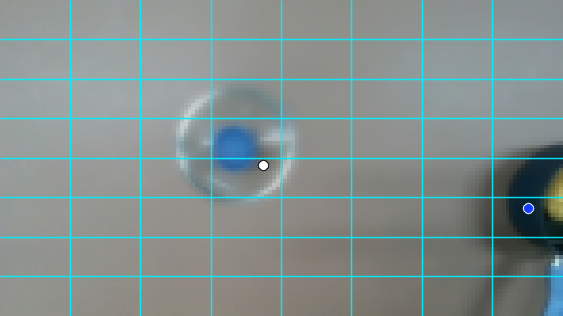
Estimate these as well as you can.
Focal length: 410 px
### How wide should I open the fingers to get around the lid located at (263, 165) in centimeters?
about 17.7 cm

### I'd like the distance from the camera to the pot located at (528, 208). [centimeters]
about 55.8 cm

